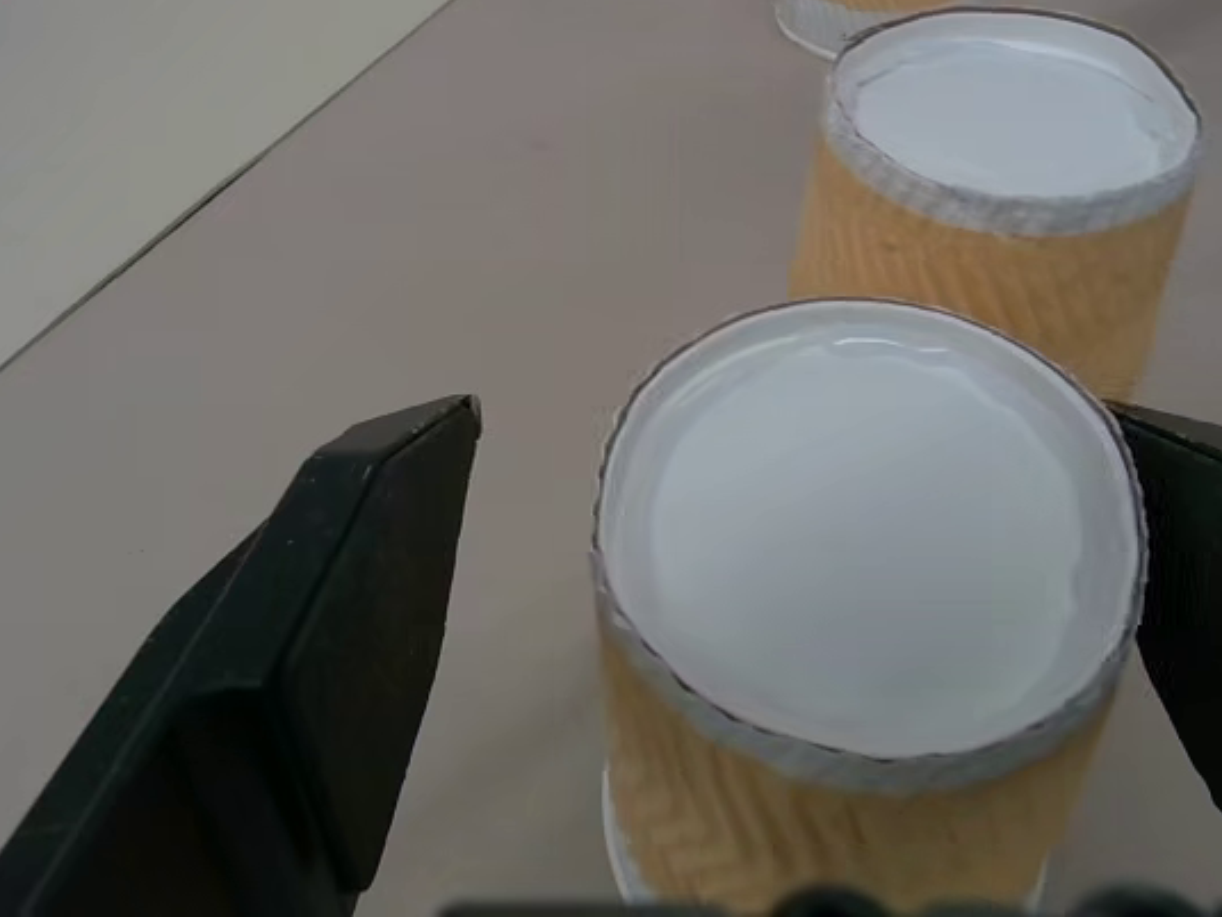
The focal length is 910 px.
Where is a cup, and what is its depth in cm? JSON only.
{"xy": [869, 530], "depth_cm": 8.0}
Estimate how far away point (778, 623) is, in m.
0.075
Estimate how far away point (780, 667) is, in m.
0.072
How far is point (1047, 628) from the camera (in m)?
0.072
